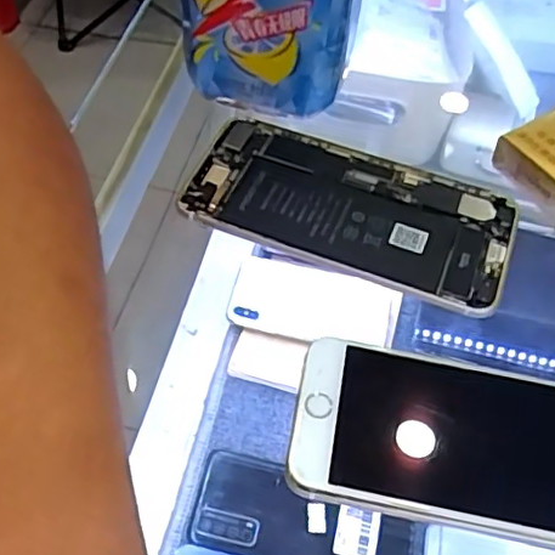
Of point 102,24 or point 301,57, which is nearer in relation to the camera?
point 301,57

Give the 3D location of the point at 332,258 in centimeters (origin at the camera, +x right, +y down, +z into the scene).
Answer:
(2.5, -0.9, 31.5)

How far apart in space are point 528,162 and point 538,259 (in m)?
0.38

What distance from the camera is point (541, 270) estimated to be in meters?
0.70

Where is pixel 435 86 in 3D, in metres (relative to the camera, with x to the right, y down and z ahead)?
(0.151, -0.183, 0.664)

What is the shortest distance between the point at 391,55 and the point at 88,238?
0.52m

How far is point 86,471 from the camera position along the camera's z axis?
19.0 centimetres

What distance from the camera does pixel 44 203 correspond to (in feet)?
0.82

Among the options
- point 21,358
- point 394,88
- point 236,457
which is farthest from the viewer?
point 394,88

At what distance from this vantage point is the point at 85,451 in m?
0.19

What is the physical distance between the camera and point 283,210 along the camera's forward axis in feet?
1.09

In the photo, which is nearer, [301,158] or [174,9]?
[301,158]

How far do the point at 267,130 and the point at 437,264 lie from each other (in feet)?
0.39

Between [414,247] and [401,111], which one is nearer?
[414,247]

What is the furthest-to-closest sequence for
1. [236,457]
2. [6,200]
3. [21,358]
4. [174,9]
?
[174,9] > [236,457] > [6,200] > [21,358]

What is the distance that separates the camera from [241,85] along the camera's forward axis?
362mm

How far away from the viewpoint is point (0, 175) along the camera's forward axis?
0.812 ft

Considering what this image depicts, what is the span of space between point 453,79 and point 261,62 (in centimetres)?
36.3

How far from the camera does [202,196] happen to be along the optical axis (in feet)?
1.10

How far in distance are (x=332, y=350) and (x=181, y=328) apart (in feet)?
1.20

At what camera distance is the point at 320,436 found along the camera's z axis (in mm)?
257

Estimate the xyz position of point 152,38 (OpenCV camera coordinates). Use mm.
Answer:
(-337, -644, 1841)

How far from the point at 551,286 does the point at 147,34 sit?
57.16 inches
